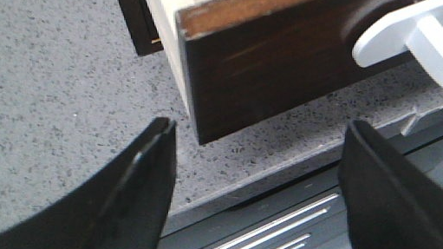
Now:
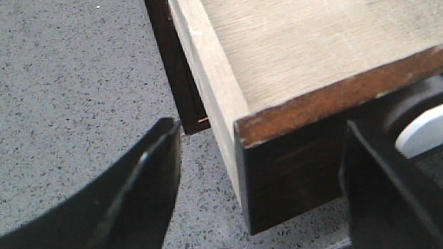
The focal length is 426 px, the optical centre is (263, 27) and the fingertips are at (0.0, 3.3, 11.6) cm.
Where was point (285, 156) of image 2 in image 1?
[232, 54]
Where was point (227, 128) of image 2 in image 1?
[171, 26]
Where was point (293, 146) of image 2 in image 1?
[241, 41]
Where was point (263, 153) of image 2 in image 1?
[209, 50]
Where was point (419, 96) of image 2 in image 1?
out of view
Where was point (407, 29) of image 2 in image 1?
out of view
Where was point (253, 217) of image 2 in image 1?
[201, 123]
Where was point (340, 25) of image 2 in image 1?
out of view
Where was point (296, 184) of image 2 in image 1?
[247, 90]
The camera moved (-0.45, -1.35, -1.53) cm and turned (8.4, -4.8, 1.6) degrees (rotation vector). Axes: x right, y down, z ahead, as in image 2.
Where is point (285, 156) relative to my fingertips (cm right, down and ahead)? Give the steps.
Match in image 1: (232, 54)
Lens distortion: small
Without the rotation = (232, 54) rotated by (-8.4, 4.8, -1.6) degrees = (269, 118)
Parallax in y = 118 - 156 = -38 px
Pixels from centre = 118 - 27 = 91 px
Depth = (focal length * move down - pixels from centre * move ahead) / parallax = (426 * (-1.35) - 91 * (-1.53)) / (-38) = (-575.1 - (-139.23)) / (-38) = -435.87 / (-38) = 11.5 cm
Right of the camera = (x - centre x) * depth / focal length = (285 - 263) * 11.5 / 426 = 0.6 cm
Down from the camera = (y - centre y) * depth / focal length = (156 - 27) * 11.5 / 426 = 3.5 cm
From the fingertips = (right, down, depth) - fingertips = (0.6, 3.5, 11.5) - (0.0, 3.3, 11.6) = (0.6, 0.2, -0.1) cm
Between the fingers? yes
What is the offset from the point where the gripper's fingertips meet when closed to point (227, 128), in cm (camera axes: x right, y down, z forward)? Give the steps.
Match in image 1: (171, 26)
Lens distortion: small
Without the rotation = (171, 26) rotated by (-8.4, 4.8, -1.6) degrees = (208, 91)
Parallax in y = 91 - 128 = -37 px
Pixels from centre = 91 - 27 = 64 px
Depth = (focal length * move down - pixels from centre * move ahead) / parallax = (426 * (-1.35) - 64 * (-1.53)) / (-37) = (-575.1 - (-97.92)) / (-37) = -477.18 / (-37) = 12.9 cm
Right of the camera = (x - centre x) * depth / focal length = (227 - 263) * 12.9 / 426 = -1.1 cm
Down from the camera = (y - centre y) * depth / focal length = (128 - 27) * 12.9 / 426 = 3.1 cm
From the fingertips = (right, down, depth) - fingertips = (-1.1, 3.1, 12.9) - (0.0, 3.3, 11.6) = (-1.1, -0.2, 1.3) cm
Between the fingers? maybe
